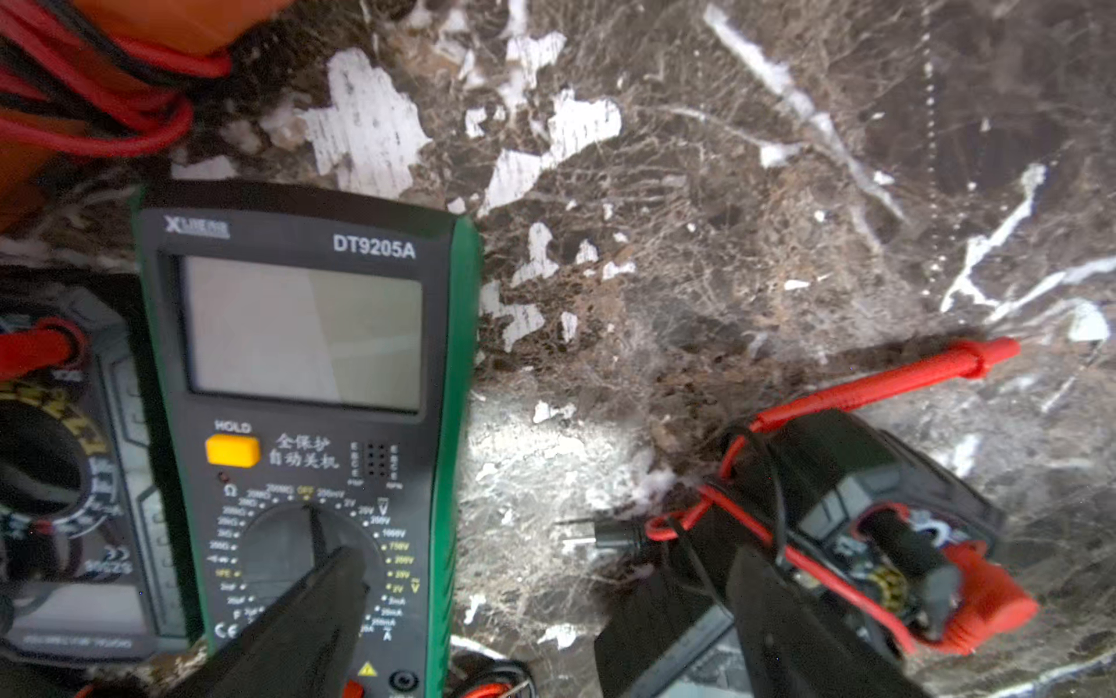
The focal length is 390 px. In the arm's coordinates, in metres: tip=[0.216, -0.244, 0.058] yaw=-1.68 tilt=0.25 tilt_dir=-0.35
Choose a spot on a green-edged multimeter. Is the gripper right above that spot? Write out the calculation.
Green-edged multimeter: pixel (311, 292)
Spot straight below the gripper: (537, 464)
Offset right in the picture: about -0.058 m
Offset up in the picture: about 0.062 m
Picture right, in the arm's axes = (cos(yaw), sin(yaw)) = (cos(-1.68), sin(-1.68)) = (-0.109, -0.994)
Picture up, in the arm's axes = (-sin(yaw), cos(yaw)) = (0.994, -0.109)
Move = offset right * picture right + offset up * picture up = -0.058 * (-0.109, -0.994) + 0.062 * (0.994, -0.109) = (0.068, 0.051) m
Target = tip + move = (0.216, -0.244) + (0.068, 0.051) = (0.284, -0.193) m
Distance to move = sqrt(0.068^2 + 0.051^2) = 0.085 m
Lined up (within 0.02 m)? 0.085 >= 0.02, so no
